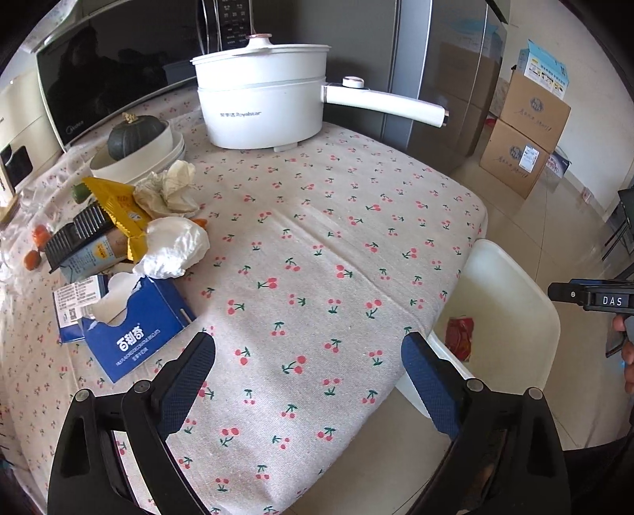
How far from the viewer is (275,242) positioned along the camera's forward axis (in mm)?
245

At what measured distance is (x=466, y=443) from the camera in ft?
0.14

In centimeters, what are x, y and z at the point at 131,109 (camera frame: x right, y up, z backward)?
(-38.0, 33.6, -32.8)

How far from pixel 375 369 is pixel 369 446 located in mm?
346

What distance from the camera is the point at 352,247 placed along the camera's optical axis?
0.24m

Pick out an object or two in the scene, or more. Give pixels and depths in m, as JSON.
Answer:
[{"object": "white electric pot", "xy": [262, 107], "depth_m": 0.296}, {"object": "blue carton", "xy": [135, 329], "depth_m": 0.158}, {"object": "yellow wrapper", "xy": [117, 206], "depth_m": 0.154}, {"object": "dark squash", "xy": [135, 135], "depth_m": 0.256}, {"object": "cherry tablecloth", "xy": [317, 258], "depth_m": 0.231}]

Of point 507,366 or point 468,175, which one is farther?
point 468,175

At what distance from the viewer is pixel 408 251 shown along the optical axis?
0.24 m

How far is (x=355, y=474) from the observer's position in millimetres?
333

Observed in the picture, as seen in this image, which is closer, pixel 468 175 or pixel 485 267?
pixel 485 267

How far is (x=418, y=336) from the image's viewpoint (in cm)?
9.9

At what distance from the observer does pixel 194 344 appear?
9.1cm

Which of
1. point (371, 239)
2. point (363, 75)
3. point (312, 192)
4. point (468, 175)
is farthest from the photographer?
point (468, 175)

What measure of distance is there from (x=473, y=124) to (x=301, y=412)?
117.3 cm

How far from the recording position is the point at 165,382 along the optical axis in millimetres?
68

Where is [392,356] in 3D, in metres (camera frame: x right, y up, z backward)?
(0.064, -0.069, -0.171)

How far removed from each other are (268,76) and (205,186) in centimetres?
18.3

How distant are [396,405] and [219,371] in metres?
0.39
